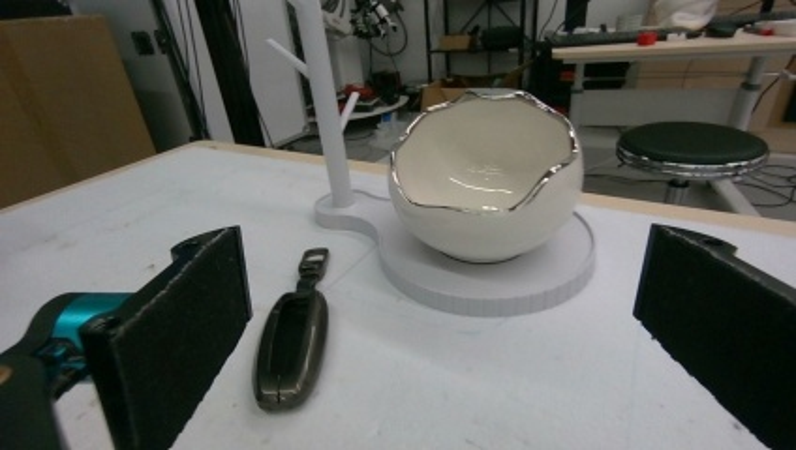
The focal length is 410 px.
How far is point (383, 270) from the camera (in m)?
0.313
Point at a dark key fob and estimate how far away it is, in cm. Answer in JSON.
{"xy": [291, 344], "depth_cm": 23.5}
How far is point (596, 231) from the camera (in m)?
0.337
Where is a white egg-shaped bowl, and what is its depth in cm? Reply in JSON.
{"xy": [485, 179], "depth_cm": 33.7}
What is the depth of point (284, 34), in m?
2.509
